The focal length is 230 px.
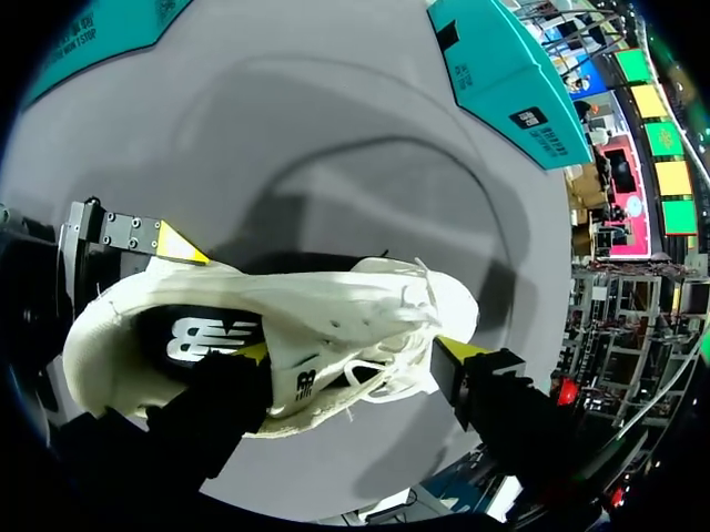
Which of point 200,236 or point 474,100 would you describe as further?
point 474,100

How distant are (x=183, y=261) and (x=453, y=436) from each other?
42.0 cm

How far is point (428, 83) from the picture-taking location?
0.803 feet

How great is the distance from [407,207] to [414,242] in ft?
0.113

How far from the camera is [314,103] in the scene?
0.592 feet

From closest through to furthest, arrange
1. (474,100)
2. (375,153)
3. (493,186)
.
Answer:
1. (375,153)
2. (474,100)
3. (493,186)

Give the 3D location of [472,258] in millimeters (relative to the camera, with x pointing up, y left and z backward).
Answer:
(-5, -139, -270)

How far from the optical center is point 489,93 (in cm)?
22.2

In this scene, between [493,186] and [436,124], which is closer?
[436,124]

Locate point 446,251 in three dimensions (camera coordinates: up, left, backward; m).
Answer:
(0.005, -0.096, -0.249)

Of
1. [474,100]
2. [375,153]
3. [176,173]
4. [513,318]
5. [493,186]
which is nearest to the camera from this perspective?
[176,173]

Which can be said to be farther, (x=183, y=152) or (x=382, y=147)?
(x=382, y=147)

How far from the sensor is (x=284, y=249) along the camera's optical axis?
6.84 inches

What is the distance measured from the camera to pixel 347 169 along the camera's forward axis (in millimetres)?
196

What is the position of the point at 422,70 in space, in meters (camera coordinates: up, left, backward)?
(0.254, -0.085, -0.242)

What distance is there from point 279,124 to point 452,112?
0.761ft

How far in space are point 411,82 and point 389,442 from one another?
448 millimetres

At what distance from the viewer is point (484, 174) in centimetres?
28.7

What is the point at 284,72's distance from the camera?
165 millimetres

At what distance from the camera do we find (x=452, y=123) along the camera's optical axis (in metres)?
0.260

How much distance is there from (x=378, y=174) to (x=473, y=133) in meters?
0.191

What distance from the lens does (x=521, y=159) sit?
35.4cm

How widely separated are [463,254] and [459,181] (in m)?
0.090
